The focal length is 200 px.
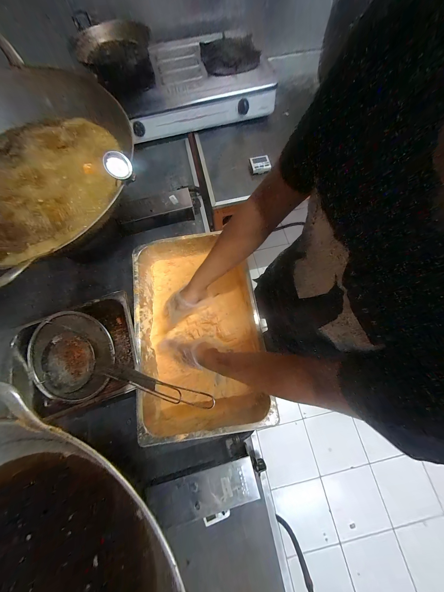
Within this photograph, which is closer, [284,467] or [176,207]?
[176,207]

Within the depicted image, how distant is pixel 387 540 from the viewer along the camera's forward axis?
112.5cm

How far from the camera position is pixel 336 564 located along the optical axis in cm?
106.8

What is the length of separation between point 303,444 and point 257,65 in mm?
2026

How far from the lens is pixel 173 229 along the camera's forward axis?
0.742 m

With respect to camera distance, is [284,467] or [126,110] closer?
[126,110]

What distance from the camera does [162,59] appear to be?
0.778 m

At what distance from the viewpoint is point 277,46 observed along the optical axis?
0.918m

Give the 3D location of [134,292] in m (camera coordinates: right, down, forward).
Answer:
(-0.248, -0.010, 0.557)

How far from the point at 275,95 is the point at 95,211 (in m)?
0.882

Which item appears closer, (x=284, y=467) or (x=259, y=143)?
(x=259, y=143)

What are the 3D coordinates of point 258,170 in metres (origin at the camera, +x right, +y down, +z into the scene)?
(0.141, -0.487, 0.766)

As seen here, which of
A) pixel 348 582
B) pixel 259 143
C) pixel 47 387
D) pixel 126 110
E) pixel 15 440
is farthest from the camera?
pixel 348 582

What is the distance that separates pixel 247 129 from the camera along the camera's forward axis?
88.0cm

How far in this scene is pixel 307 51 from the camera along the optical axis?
3.141 ft

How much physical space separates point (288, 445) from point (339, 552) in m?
0.519

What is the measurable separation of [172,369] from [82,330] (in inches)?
11.00

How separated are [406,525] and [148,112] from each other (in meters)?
2.454

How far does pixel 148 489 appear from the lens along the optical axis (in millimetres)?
440

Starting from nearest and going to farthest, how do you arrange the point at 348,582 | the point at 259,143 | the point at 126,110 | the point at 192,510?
1. the point at 192,510
2. the point at 126,110
3. the point at 259,143
4. the point at 348,582

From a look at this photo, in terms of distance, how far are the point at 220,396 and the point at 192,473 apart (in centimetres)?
17.5

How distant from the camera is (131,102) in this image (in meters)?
0.733

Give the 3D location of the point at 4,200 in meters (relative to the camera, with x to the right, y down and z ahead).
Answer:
(-0.527, -0.232, 0.477)
